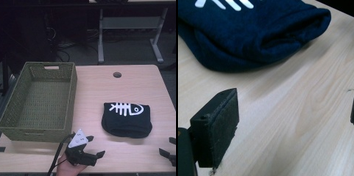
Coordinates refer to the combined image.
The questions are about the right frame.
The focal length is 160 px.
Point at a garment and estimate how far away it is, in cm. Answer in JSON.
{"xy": [247, 33], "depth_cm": 19.3}
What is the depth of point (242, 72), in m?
0.195
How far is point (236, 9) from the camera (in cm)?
22.0
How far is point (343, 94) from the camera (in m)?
0.203
